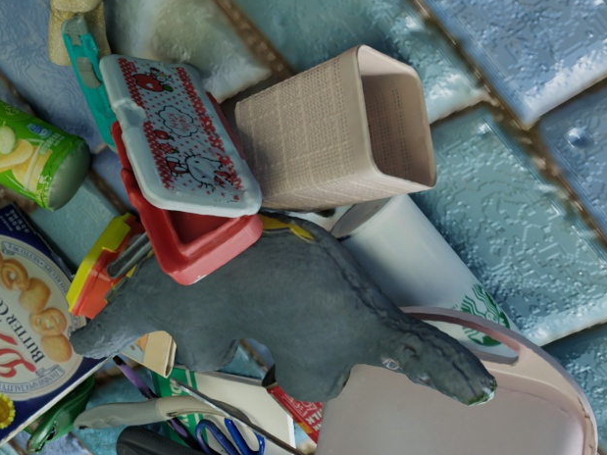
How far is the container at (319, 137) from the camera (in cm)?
63.2
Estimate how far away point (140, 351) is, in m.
0.868
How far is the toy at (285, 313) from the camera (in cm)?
67.0
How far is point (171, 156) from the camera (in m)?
0.593
